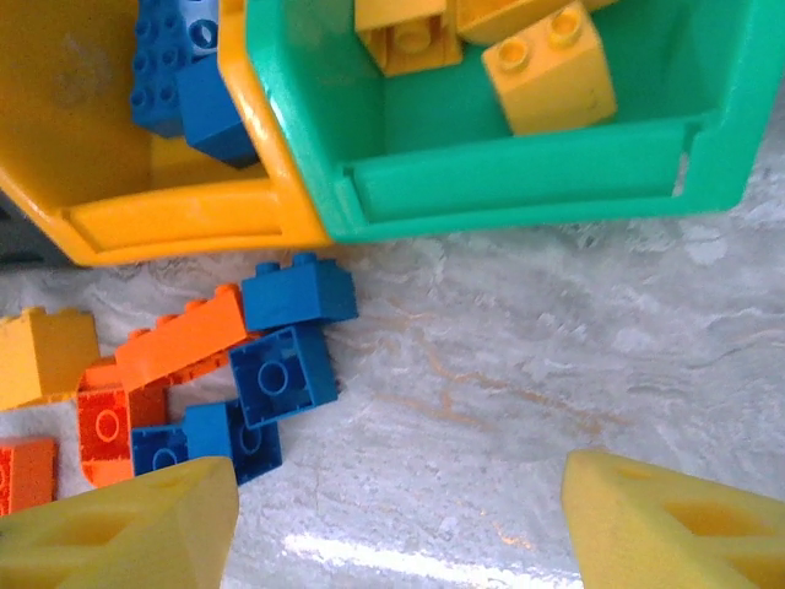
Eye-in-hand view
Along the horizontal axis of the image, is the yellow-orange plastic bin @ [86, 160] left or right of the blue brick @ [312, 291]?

Left

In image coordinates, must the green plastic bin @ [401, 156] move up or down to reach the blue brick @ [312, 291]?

Down

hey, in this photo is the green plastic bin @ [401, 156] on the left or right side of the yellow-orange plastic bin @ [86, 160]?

Right

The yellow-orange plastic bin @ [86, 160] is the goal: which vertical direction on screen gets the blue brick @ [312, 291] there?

Up

